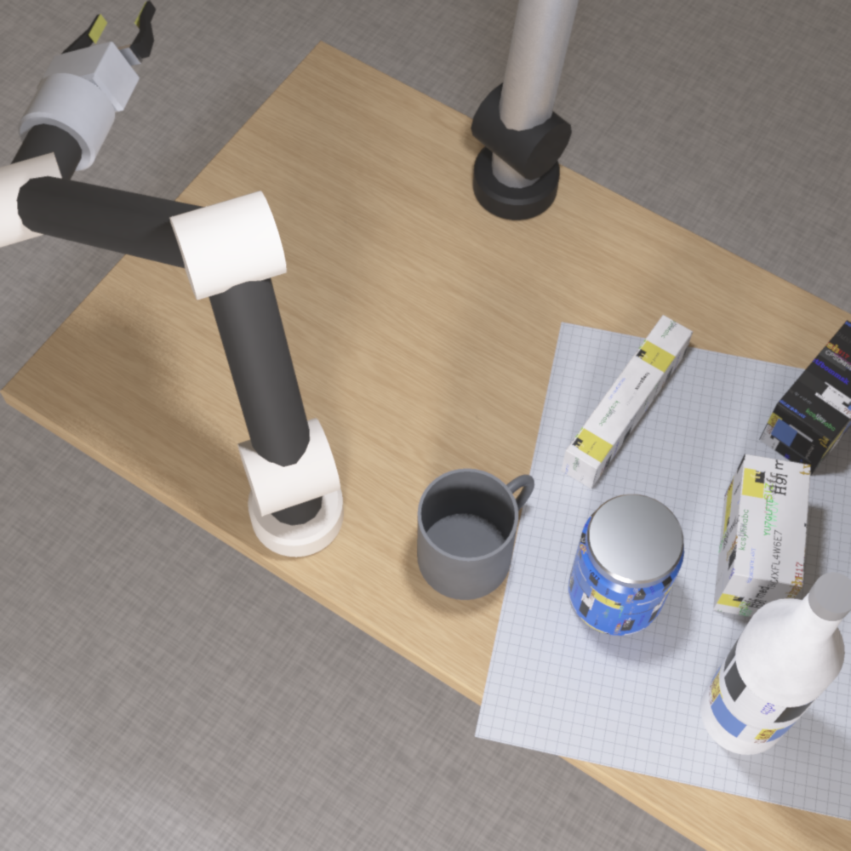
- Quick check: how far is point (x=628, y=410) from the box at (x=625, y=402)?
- 0.01 m
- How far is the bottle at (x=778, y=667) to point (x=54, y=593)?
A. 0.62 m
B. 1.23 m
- B. 1.23 m
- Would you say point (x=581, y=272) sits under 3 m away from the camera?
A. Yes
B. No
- A. Yes
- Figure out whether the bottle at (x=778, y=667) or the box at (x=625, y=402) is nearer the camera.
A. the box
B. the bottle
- B. the bottle
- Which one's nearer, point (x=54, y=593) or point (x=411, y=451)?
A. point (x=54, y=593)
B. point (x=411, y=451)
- B. point (x=411, y=451)
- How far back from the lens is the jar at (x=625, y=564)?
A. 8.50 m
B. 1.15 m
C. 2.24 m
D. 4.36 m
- B. 1.15 m
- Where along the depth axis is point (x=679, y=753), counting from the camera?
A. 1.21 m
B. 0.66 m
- A. 1.21 m
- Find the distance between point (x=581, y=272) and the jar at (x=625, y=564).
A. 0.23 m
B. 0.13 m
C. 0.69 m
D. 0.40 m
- D. 0.40 m
